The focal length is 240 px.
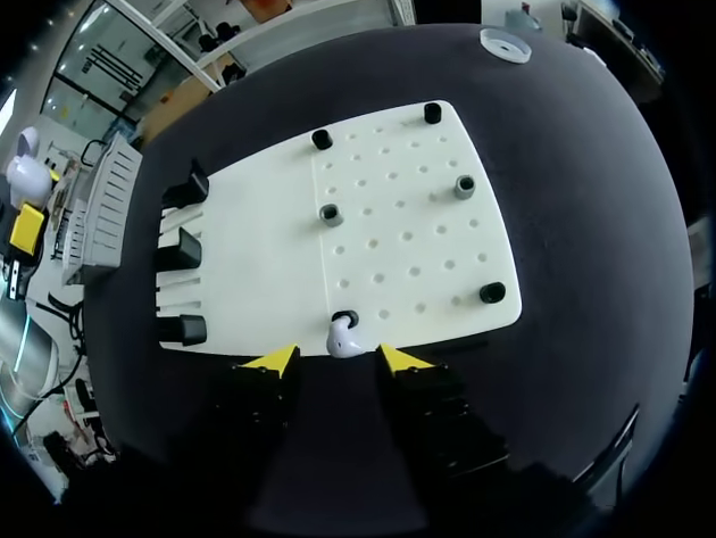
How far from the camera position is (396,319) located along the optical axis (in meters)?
0.130

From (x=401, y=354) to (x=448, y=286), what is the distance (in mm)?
50

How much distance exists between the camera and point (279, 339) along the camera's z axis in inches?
5.65

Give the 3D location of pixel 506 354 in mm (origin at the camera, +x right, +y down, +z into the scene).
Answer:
(88, 51, 116)

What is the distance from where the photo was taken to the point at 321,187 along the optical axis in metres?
0.153

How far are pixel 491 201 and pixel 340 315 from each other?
0.113 meters

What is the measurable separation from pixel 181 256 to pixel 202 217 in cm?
5.2

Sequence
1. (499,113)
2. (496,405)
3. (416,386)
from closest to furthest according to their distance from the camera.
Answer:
1. (416,386)
2. (496,405)
3. (499,113)

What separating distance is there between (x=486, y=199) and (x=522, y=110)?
0.109 m

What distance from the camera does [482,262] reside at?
0.406ft

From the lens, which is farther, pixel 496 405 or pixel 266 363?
pixel 496 405

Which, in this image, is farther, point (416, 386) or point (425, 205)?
point (425, 205)

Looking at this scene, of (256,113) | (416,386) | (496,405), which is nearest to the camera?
(416,386)

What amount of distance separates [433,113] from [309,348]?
174mm

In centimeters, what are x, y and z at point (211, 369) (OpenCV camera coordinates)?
(-11.7, 8.3, 15.7)

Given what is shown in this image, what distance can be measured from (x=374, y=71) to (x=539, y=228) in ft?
0.642

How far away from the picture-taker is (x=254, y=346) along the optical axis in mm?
147

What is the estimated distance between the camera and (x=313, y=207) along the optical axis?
0.498 feet

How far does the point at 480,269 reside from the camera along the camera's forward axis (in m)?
0.124

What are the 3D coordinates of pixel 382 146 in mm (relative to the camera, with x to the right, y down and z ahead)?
(17, -83, 148)

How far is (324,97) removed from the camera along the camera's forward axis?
6.92 inches

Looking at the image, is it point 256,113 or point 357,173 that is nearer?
point 357,173

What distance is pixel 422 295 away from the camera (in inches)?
5.08
